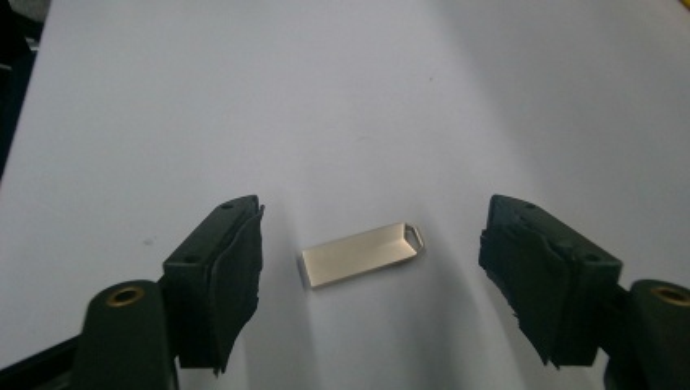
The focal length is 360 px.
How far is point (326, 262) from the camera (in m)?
0.116
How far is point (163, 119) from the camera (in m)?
0.138
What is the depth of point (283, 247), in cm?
11.7
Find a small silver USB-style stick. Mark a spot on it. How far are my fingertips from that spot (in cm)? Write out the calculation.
Where the fingertips would meet: at (372, 215), depth ≈ 11.2 cm
Small silver USB-style stick: at (363, 254), depth ≈ 11.7 cm
Forward = object depth - fingertip depth = 11.7 - 11.2 = 0.5 cm
Right of the fingertips ≈ -0.2 cm
Down from the fingertips ≈ 1.3 cm
Total distance = √(forward² + right² + down²) = √(0.5² + (-0.2)² + 1.3²) = 1.4 cm
